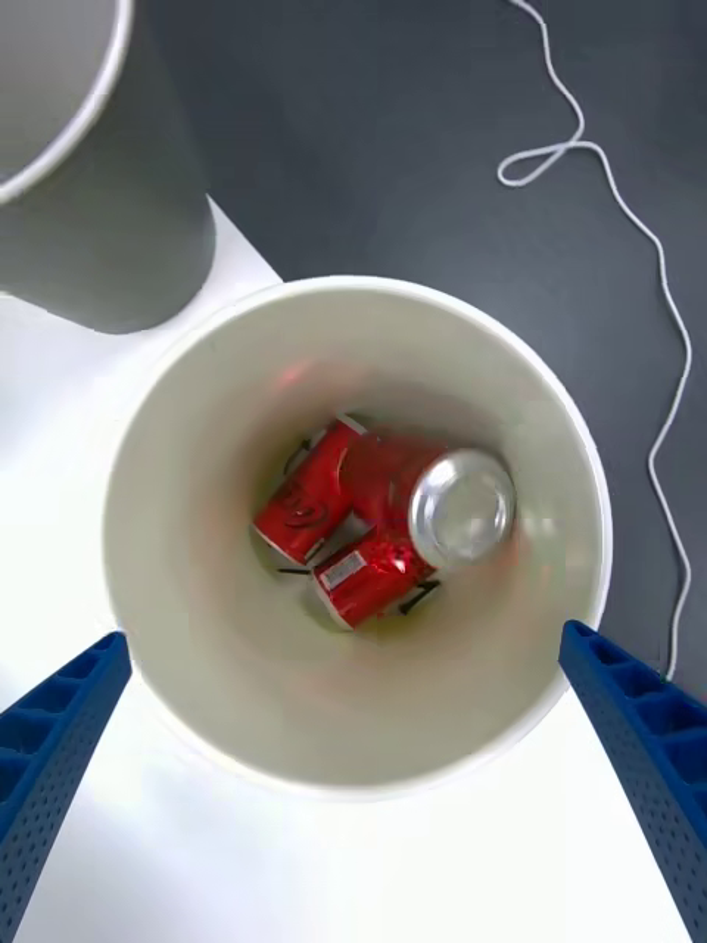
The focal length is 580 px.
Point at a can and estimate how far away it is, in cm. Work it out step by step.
Location: (312, 503)
Edge pixels: (295, 469), (348, 511)
Span in the image = √((348 − 295)² + (511 − 469)²) = 68 px
Physical span ≈ 5.0 cm
Distance from the camera = focal length × physical span / span in the image = 580 × 5.0 / 68 = 42.6 cm
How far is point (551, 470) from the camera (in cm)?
24.4
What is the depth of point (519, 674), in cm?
24.1
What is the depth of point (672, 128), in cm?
117.8
